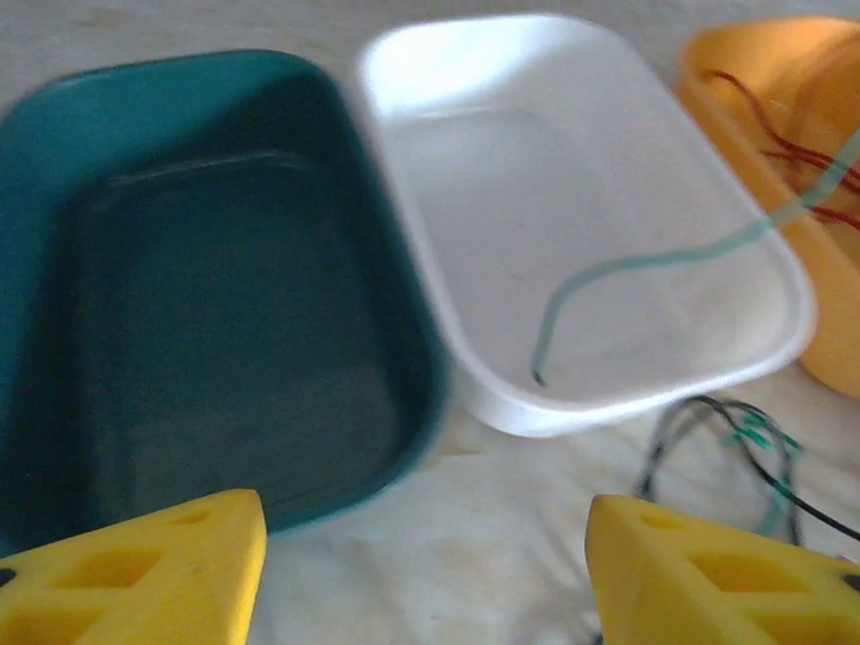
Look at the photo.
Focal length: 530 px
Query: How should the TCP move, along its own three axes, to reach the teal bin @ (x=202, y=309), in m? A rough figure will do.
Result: Move 0.11m left, 0.04m down and 0.17m forward.
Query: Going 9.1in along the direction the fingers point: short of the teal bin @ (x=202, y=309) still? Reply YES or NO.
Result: NO
